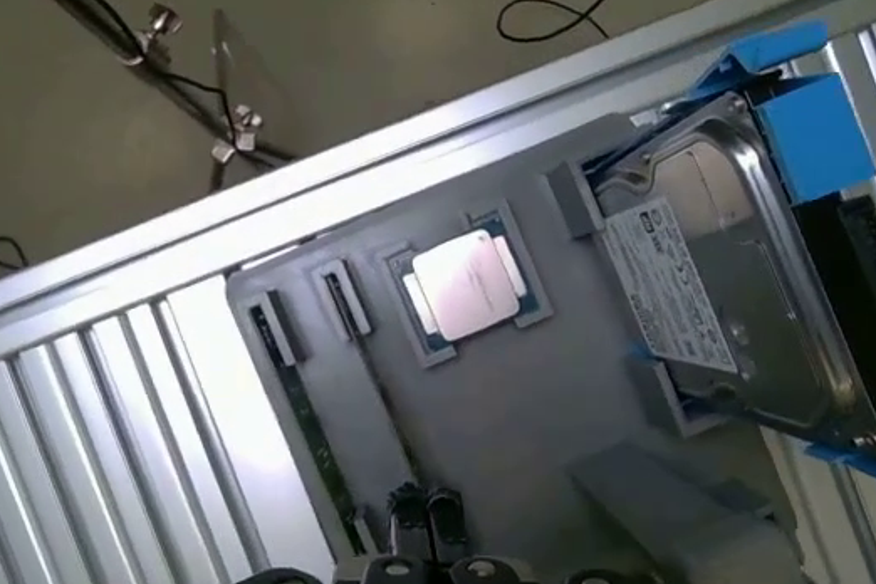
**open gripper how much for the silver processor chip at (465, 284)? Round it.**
approximately 5 cm

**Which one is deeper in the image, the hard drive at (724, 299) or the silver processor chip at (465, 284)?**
the silver processor chip

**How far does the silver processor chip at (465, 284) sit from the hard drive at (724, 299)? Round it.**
approximately 12 cm

